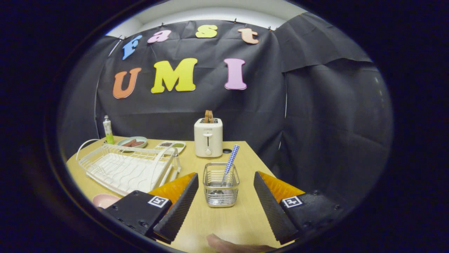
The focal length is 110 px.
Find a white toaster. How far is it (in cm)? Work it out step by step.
Location: (208, 130)
Edges: (194, 137), (222, 137)
Size in pixels = 222 - 194 = 28 px
Actual size ≈ 11.8 cm
Depth = focal length · actual size / size in pixels = 110 · 11.8 / 28 = 46.4 cm
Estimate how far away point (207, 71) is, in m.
0.704
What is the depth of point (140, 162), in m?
0.334
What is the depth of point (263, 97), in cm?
81.9
